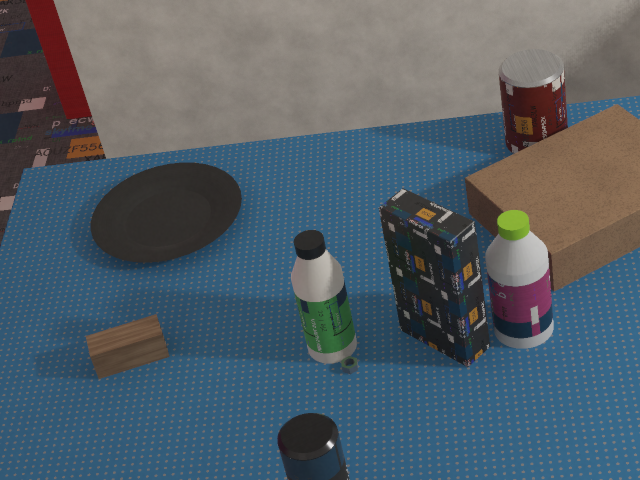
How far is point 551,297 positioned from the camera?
1.41 metres

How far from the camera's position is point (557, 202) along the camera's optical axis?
1.50 metres

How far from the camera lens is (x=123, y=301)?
1.57m

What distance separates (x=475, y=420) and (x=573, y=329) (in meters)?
0.15

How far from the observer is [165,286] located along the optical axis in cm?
158.1

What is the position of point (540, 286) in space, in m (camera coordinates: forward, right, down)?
(1.370, 0.215, 0.045)

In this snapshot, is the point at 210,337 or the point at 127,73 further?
the point at 127,73

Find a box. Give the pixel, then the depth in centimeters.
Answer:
(436, 275), 135.2 centimeters

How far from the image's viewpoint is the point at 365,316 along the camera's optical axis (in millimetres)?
1490

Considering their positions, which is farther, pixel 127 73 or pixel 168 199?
pixel 127 73

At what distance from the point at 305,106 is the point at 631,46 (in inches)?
19.54

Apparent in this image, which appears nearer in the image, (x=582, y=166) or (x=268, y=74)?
(x=582, y=166)

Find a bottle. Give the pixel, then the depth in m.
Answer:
(519,283), 1.359 m

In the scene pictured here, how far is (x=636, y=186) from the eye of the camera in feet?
4.90

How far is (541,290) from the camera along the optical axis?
1374mm

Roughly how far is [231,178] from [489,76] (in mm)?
585

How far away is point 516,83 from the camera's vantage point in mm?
1578

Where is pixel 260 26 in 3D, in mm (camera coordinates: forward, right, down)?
(2066, -88, -314)

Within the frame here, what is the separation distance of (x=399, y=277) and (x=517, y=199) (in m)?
0.19
